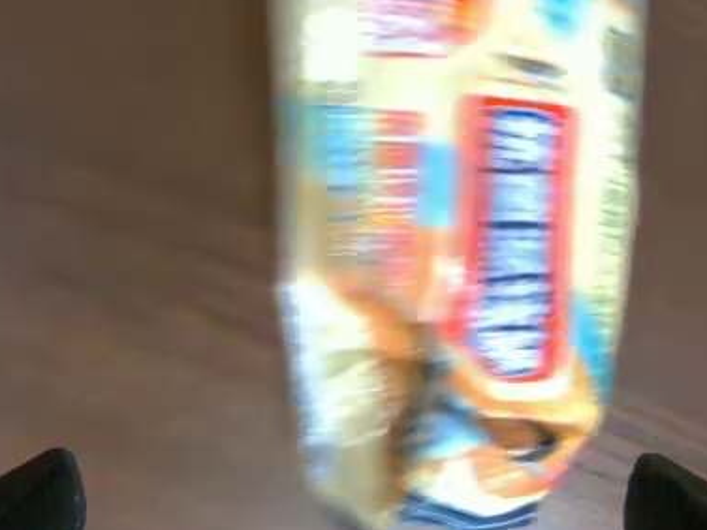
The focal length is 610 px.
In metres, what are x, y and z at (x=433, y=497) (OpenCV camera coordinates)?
(0.027, 0.078, 0.204)

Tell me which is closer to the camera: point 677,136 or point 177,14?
point 177,14

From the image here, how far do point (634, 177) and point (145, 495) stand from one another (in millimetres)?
217

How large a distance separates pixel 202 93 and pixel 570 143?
119 mm

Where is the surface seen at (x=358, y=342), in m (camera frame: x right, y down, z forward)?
(0.001, 0.024, 0.186)

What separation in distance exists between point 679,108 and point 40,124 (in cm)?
23.0

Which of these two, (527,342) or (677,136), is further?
(677,136)

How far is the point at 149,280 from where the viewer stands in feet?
0.679

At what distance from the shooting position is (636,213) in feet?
0.779

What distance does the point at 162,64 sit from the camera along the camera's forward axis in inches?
7.74

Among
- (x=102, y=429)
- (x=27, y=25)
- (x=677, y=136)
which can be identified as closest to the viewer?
(x=27, y=25)

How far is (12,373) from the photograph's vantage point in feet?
0.665

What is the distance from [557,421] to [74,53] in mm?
197

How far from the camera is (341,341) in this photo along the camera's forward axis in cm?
18.6

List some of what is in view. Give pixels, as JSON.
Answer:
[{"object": "snack bag", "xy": [461, 228]}]

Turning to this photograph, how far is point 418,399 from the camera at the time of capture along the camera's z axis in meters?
0.191

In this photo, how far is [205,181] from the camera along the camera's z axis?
0.205 metres

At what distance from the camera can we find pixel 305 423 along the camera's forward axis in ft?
0.739
